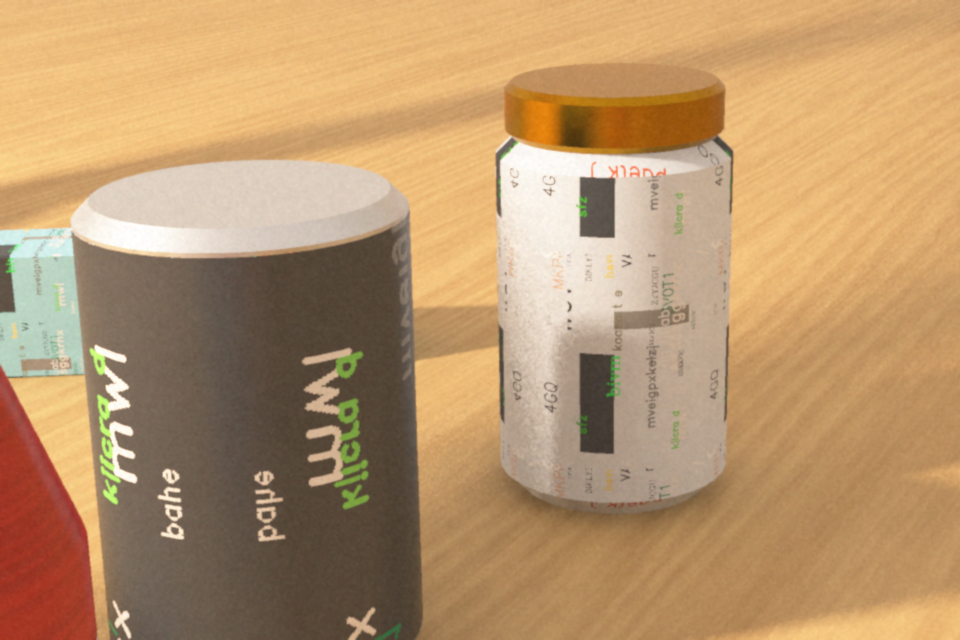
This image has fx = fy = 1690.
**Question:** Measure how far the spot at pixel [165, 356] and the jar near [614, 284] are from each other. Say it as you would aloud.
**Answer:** Fourteen centimetres.

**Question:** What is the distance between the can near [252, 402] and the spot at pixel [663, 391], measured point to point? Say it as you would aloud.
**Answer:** Fourteen centimetres.

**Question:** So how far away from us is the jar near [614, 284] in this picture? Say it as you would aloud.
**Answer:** Forty-four centimetres.

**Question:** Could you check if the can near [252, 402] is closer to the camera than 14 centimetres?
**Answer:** Nope.

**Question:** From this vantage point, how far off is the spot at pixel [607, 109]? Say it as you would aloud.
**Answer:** Forty-three centimetres.

